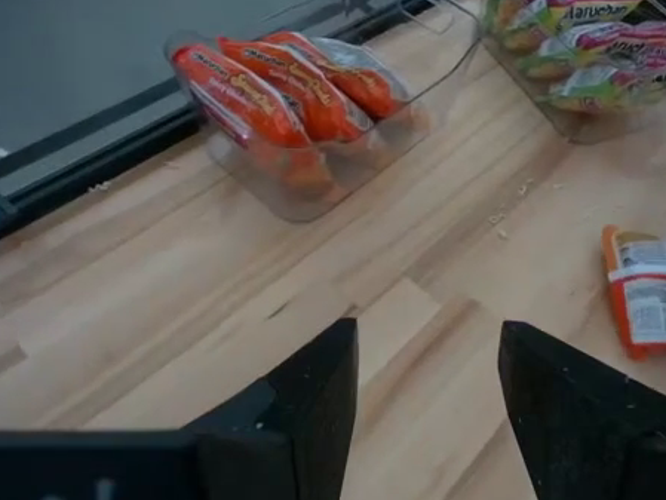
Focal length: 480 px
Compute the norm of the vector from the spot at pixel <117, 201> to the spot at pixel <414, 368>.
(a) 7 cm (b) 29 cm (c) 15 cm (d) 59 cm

(b)

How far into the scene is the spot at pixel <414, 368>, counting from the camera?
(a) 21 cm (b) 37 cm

(b)

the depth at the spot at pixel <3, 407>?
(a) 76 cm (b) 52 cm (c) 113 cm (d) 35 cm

(d)

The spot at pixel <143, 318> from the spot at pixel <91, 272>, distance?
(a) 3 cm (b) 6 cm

(b)

